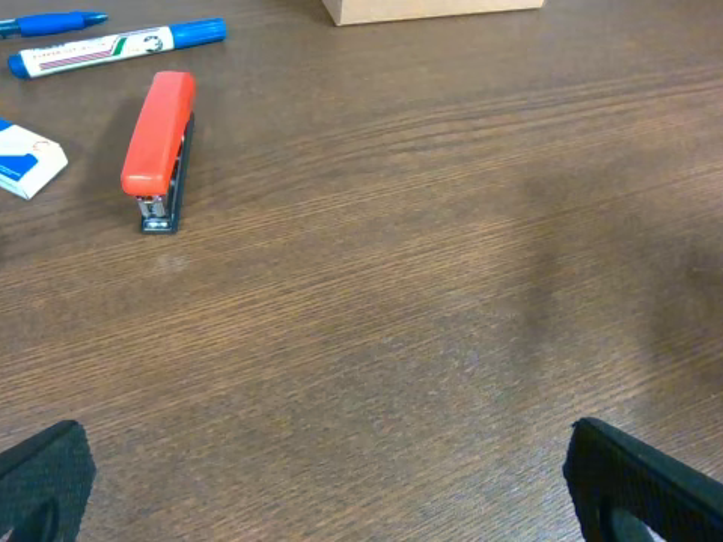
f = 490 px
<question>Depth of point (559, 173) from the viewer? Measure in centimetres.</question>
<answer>About 31.2 centimetres</answer>
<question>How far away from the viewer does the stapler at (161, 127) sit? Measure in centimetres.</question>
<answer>About 23.4 centimetres</answer>
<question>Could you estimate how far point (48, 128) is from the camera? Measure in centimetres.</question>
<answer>About 27.5 centimetres</answer>
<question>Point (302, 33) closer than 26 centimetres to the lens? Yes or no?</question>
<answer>No</answer>
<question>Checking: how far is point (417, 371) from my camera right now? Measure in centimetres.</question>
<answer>About 22.2 centimetres</answer>
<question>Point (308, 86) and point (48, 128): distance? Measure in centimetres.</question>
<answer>About 16.2 centimetres</answer>
